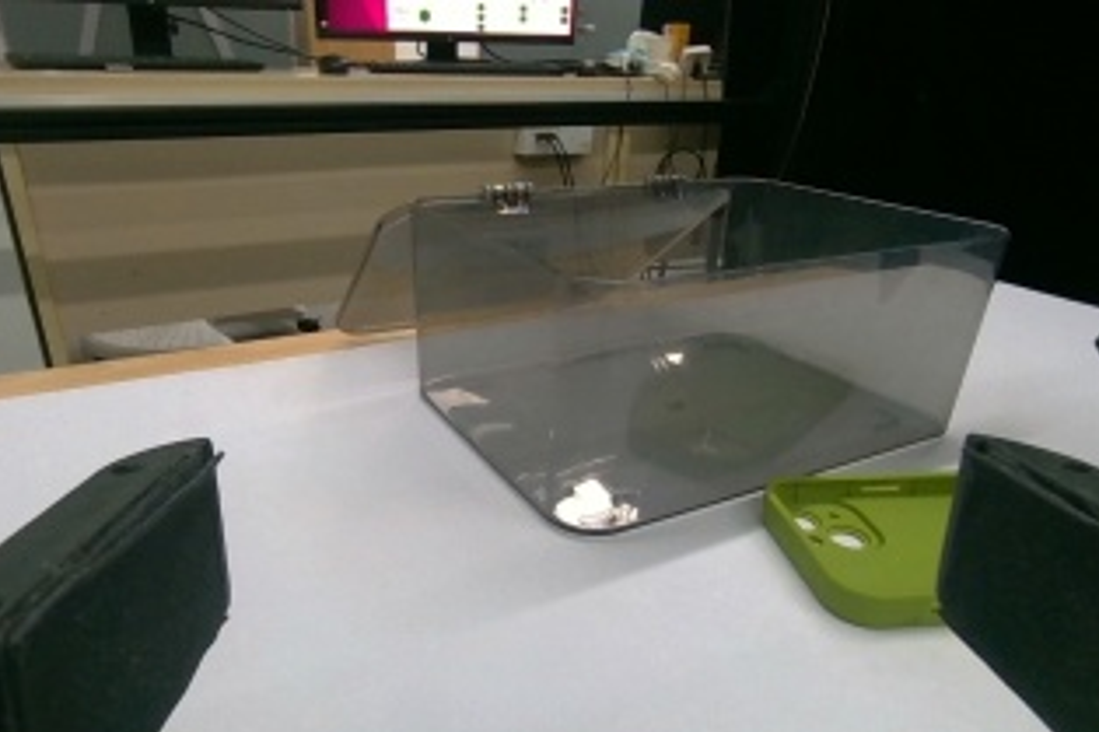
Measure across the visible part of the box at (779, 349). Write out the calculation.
True size ≈ 25.2 cm
Edge pixels: (423, 364), (972, 341)
Apparent size = √((972 − 423)² + (364 − 341)²) = 549 px
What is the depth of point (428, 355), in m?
0.37
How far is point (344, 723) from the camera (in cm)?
20.5
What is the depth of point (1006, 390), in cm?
42.3
